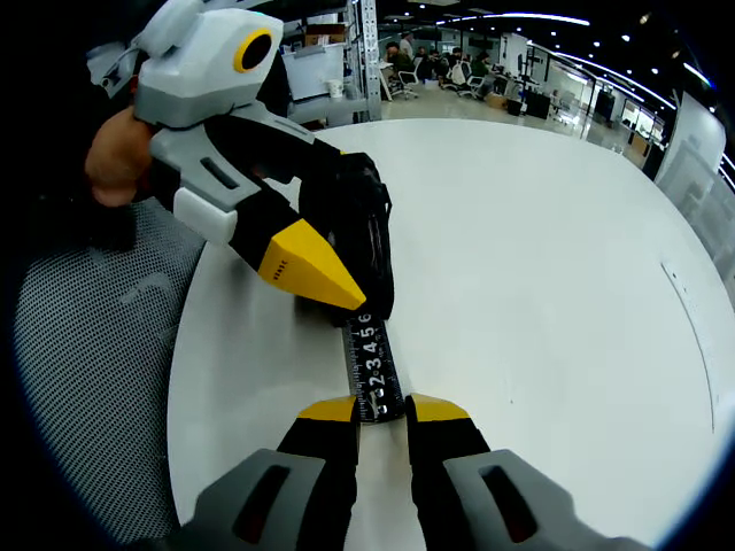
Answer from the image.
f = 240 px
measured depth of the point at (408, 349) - 5.6 inches
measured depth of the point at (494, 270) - 6.8 inches
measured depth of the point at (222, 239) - 3.3 inches
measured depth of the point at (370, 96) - 27.8 inches
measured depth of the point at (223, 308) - 6.6 inches
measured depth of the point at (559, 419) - 4.0 inches
